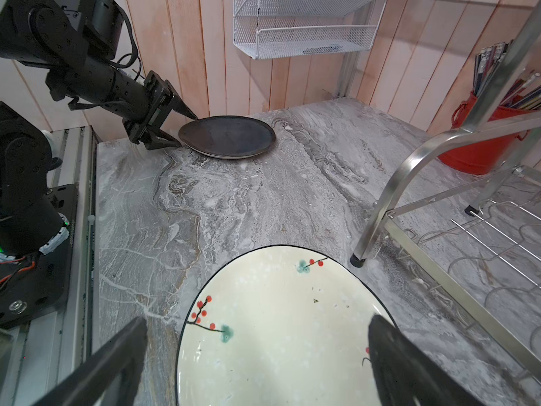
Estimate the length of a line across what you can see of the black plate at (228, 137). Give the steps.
Actual size: about 19.6 cm
Edge pixels: (179, 137), (275, 137)
Size in pixels = 275 - 179 = 96 px
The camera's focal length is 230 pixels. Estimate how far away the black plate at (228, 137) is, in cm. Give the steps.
Distance from the camera = focal length * actual size / size in pixels = 230 * 19.6 / 96 = 47.0 cm
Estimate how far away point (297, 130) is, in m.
0.535
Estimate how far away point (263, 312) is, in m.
0.227
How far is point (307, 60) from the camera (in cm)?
65.6
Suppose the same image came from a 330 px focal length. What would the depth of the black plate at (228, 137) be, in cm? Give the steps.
Distance from the camera = focal length * actual size / size in pixels = 330 * 19.6 / 96 = 67.4 cm
